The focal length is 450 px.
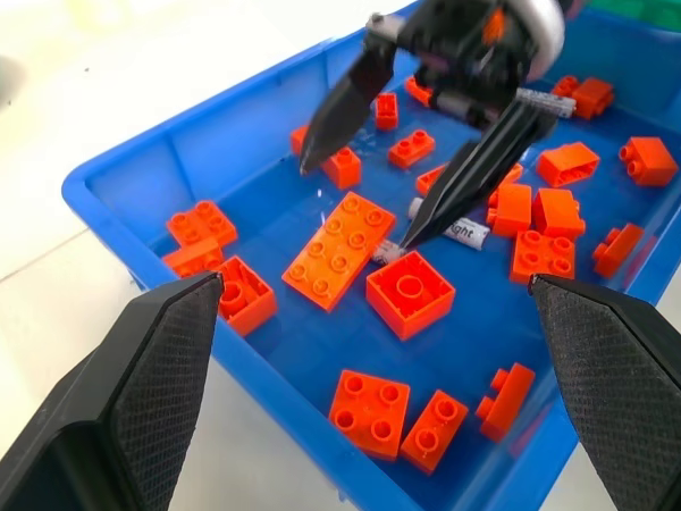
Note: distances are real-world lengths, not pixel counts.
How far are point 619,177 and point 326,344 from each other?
0.712 feet

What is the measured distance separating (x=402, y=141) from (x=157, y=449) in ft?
0.856

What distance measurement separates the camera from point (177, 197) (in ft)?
0.839

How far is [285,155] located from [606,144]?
0.220 m

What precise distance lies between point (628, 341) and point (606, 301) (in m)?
0.010

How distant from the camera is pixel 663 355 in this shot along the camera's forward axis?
6.3cm

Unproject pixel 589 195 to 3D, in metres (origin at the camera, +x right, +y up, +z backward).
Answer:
(0.153, 0.037, -0.273)

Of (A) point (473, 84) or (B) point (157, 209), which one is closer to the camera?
(A) point (473, 84)

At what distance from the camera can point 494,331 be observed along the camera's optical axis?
217 mm

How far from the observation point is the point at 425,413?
7.12 inches

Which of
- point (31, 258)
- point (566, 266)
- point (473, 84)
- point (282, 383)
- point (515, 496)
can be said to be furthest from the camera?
point (31, 258)

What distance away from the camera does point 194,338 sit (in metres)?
0.083

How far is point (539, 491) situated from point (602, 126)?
286 mm

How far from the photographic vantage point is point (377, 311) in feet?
0.720

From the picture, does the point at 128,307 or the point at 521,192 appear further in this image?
the point at 521,192

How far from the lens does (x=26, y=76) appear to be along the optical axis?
0.398 metres

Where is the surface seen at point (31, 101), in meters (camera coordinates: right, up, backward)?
(-0.264, 0.132, -0.372)

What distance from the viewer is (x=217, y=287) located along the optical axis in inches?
3.82

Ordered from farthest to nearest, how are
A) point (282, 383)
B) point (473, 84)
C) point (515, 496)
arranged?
point (473, 84)
point (282, 383)
point (515, 496)

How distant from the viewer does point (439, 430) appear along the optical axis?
17.7cm

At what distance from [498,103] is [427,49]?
41 mm

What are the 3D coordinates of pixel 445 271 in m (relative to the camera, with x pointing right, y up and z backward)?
(0.056, -0.009, -0.241)

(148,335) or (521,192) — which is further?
(521,192)
